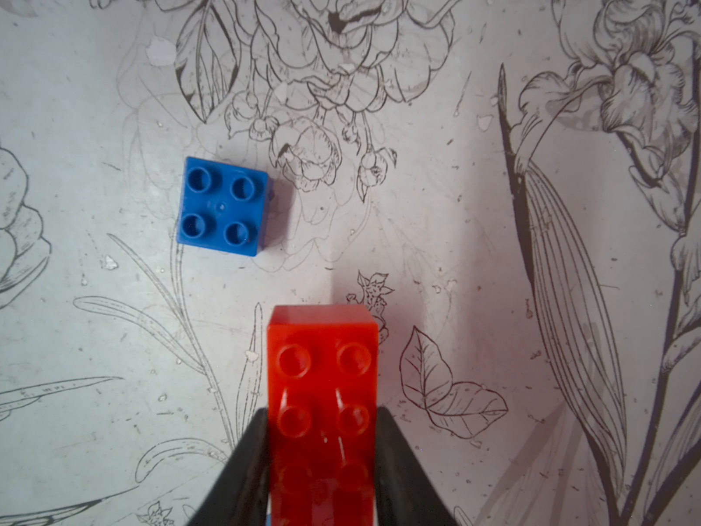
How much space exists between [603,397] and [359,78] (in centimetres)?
19.5

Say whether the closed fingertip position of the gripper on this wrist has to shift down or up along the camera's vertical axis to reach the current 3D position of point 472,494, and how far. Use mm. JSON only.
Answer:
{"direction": "down", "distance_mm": 66}

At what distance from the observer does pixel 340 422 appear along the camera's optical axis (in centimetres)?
8.1

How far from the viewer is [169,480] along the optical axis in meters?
0.140

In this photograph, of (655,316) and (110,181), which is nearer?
(110,181)

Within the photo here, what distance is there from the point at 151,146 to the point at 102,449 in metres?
0.136

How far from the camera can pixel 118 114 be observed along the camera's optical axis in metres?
0.115

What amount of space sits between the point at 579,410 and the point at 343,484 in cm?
15.0

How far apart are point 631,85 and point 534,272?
0.298 ft

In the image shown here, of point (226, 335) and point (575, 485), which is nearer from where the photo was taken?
point (226, 335)

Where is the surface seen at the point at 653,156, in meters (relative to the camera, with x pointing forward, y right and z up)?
(0.155, 0.143, 0.047)

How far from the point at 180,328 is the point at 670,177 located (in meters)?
0.245

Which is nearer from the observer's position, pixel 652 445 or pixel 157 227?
pixel 157 227

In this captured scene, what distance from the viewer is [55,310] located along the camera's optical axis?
12.1cm

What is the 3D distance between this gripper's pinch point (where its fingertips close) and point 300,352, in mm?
31

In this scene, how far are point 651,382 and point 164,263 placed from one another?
0.828 feet

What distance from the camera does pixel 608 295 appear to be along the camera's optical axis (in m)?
0.162

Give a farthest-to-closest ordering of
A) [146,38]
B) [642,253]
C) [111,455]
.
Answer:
[642,253] > [111,455] > [146,38]

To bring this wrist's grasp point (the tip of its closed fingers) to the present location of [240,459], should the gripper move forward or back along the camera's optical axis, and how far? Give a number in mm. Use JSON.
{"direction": "back", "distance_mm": 25}

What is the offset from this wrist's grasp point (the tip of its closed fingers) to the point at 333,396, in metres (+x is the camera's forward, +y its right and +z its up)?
(-0.014, 0.004, 0.015)

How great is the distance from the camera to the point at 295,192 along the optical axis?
0.131m

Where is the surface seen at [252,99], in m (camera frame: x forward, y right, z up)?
(0.123, -0.043, 0.066)

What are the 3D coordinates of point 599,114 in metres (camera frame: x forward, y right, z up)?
(0.148, 0.115, 0.064)

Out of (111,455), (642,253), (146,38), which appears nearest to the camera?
(146,38)

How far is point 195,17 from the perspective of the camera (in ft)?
0.378

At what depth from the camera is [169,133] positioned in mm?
119

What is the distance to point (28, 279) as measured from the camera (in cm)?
11.8
